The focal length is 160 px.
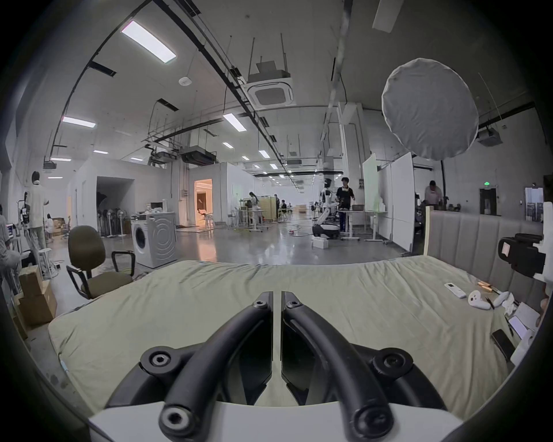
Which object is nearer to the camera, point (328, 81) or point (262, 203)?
point (328, 81)

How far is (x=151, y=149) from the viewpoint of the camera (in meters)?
5.261

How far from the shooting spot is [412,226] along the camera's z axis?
86.09 inches

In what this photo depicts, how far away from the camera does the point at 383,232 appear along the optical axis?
354.4 centimetres

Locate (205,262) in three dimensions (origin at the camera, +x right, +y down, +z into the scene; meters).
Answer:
(-0.534, 0.305, 1.133)

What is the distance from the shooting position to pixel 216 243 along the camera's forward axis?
4166 mm

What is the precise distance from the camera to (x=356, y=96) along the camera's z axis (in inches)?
177.21

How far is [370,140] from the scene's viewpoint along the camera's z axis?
5704 mm

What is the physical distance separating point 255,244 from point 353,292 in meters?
3.402

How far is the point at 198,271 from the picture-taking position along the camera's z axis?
3.107 ft

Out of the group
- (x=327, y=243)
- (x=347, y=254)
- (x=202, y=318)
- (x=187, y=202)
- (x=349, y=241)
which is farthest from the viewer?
(x=187, y=202)

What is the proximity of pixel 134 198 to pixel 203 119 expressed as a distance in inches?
167.42

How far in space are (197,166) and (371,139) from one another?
8212 mm

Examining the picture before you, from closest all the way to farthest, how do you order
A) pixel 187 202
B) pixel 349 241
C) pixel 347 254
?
pixel 347 254 < pixel 349 241 < pixel 187 202

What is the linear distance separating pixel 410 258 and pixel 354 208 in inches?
125.69

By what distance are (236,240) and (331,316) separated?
4.174 m

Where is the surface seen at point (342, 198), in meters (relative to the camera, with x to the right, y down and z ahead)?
(1.758, -0.608, 4.143)

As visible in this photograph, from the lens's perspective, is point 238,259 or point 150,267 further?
point 238,259

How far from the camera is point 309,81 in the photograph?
405.6cm

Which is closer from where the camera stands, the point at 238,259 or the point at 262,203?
the point at 238,259

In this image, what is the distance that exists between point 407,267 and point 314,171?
727.5 centimetres

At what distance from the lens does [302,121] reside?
20.949 feet

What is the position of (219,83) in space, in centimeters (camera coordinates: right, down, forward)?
(-182.2, -441.6, 379.1)
